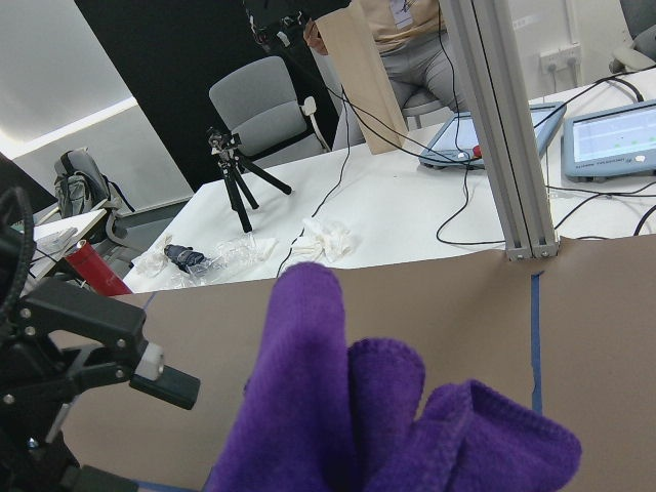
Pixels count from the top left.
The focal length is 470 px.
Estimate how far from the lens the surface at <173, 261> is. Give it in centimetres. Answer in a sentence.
The distance from the camera to the surface at <173, 261> is 133.2cm.
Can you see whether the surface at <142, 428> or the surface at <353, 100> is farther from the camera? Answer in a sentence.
Comparing how far the surface at <142, 428> and the surface at <353, 100> are from the camera, the farther is the surface at <353, 100>.
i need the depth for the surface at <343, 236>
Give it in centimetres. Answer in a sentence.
The camera sees the surface at <343, 236> at a depth of 110.3cm.
